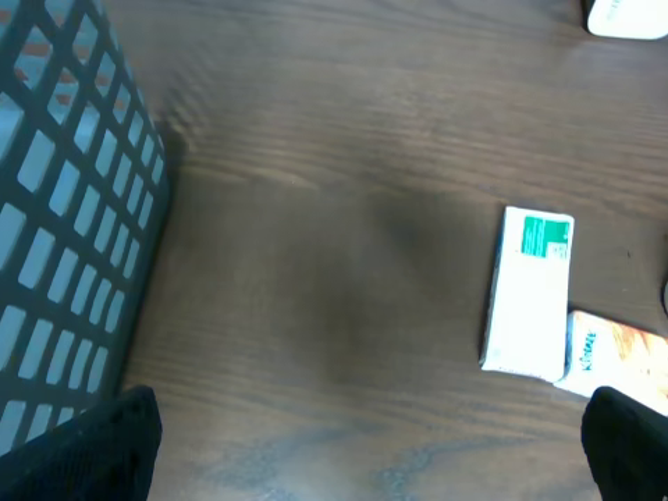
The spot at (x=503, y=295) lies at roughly 310 mm from the camera.
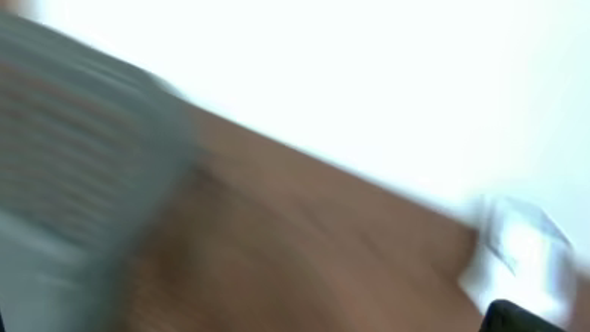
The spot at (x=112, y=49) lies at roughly 736 mm from the camera.
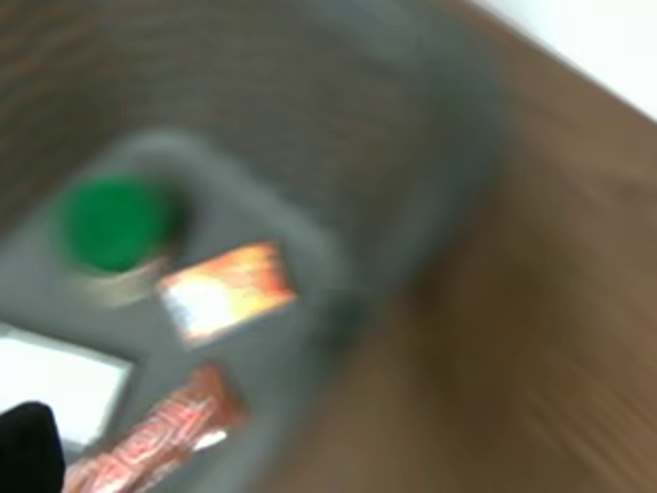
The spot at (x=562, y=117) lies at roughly 667 mm from the camera.
